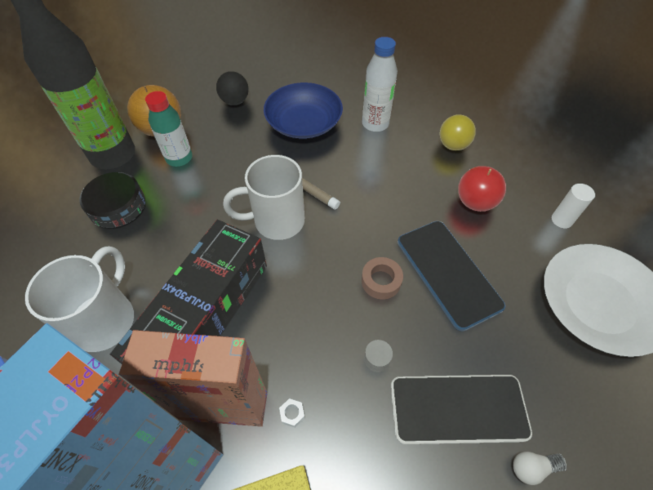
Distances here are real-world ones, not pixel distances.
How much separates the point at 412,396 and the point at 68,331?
1.309ft

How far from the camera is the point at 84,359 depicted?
0.802 feet

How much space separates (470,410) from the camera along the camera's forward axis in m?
0.506

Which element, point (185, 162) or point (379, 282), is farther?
point (185, 162)

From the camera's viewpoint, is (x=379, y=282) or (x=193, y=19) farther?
(x=193, y=19)

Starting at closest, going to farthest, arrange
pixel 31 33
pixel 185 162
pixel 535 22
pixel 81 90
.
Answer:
1. pixel 31 33
2. pixel 81 90
3. pixel 185 162
4. pixel 535 22

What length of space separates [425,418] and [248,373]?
8.78 inches

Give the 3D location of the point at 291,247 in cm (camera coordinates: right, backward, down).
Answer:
(-5.0, -63.6, 0.3)

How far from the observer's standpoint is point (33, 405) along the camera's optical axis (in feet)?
0.758

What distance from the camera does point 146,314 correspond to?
0.501 metres

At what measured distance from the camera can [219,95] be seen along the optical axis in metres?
0.772

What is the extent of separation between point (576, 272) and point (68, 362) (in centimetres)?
60.9

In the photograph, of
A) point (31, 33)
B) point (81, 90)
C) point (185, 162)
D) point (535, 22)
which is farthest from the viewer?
point (535, 22)

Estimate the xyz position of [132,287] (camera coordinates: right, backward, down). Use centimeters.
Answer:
(-26.4, -60.1, 5.7)

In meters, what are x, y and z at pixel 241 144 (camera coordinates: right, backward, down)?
(-0.145, -0.749, -0.171)

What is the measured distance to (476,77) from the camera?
84.8 cm

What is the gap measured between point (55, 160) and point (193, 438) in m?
0.568

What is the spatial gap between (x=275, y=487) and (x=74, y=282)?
345 mm

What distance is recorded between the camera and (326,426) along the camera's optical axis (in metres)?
0.504

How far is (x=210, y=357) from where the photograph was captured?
36.6cm

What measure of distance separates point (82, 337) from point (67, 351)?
0.994 feet

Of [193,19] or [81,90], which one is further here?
[193,19]

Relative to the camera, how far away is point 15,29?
0.932 m
